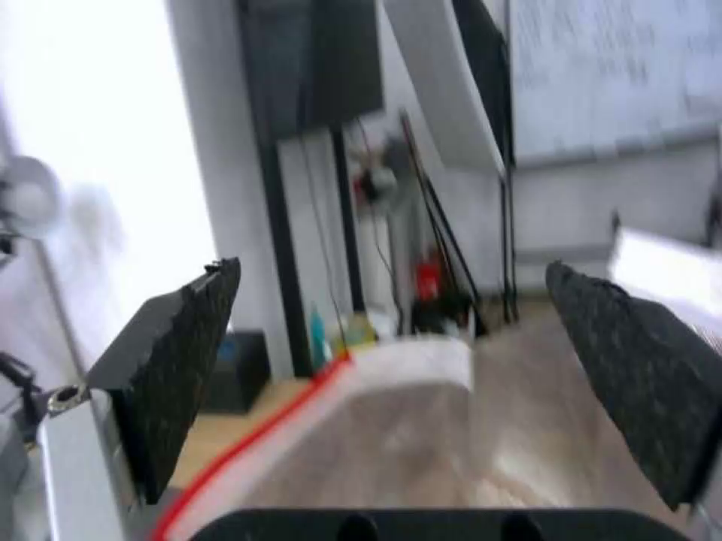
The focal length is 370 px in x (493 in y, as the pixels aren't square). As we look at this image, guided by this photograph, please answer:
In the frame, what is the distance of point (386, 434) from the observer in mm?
286

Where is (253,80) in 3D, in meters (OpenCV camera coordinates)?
(-0.242, -0.324, 0.813)

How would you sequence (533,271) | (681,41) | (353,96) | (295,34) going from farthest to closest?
(533,271), (681,41), (353,96), (295,34)

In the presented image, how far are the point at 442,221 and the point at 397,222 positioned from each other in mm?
798

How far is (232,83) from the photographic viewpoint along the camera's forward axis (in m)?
0.887

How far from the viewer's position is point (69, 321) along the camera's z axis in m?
1.041

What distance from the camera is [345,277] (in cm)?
149.9

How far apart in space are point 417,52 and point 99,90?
48.29 inches

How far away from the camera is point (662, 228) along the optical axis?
2526 mm

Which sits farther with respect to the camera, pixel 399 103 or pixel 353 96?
pixel 399 103

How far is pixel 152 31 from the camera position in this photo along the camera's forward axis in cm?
74.0

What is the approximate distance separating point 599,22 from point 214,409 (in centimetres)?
262.8

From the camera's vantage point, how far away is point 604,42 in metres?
2.214

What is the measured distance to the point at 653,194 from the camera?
249.2 centimetres

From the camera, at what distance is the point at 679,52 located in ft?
7.028

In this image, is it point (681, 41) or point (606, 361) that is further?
point (681, 41)

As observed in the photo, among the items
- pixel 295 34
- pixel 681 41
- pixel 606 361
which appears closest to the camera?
pixel 606 361

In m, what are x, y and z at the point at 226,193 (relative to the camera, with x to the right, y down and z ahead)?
(-0.321, -0.146, 0.873)

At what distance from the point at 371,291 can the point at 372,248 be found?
0.182 metres

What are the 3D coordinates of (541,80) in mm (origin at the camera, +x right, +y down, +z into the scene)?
(1155, -940, 2346)

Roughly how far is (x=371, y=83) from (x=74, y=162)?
971mm

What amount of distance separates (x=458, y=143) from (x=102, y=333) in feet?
4.833

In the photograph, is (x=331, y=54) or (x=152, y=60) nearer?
(x=152, y=60)
